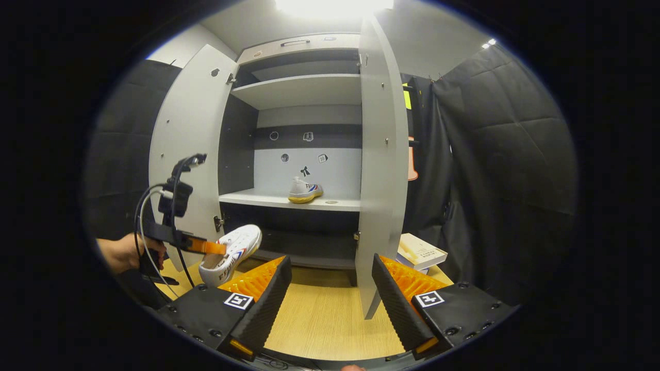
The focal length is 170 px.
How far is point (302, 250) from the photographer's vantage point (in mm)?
524

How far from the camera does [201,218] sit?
0.37 meters

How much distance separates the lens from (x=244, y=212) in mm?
615

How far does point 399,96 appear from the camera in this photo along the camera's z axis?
0.15 meters

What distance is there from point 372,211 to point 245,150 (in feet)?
1.93

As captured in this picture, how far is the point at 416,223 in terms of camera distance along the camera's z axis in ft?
2.99

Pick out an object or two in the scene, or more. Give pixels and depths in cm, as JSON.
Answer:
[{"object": "cabinet", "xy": [304, 93], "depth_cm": 51.7}]

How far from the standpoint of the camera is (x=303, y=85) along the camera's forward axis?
18.03 inches

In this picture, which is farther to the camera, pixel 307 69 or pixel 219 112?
pixel 307 69

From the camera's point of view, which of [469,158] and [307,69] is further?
[469,158]

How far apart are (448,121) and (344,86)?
2.525 ft

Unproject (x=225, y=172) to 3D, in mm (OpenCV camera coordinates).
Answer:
(-375, -67, 493)

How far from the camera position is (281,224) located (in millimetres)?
707

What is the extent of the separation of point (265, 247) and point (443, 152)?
1.11 metres

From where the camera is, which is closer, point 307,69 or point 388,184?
point 388,184

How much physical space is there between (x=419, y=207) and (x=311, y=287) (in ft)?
2.59

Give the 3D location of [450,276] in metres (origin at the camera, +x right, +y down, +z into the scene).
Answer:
(0.735, 0.611, 0.681)

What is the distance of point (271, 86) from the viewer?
1.429 feet
